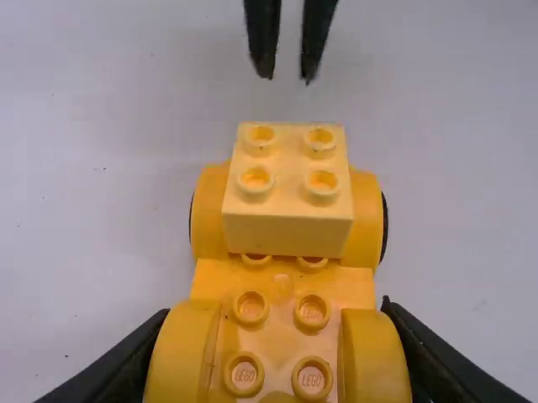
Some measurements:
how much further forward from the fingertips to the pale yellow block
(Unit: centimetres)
around 0.7 cm
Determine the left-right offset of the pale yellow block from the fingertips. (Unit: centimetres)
right 0.3 cm
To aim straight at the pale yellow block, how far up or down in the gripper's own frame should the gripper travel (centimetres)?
up 3.9 cm
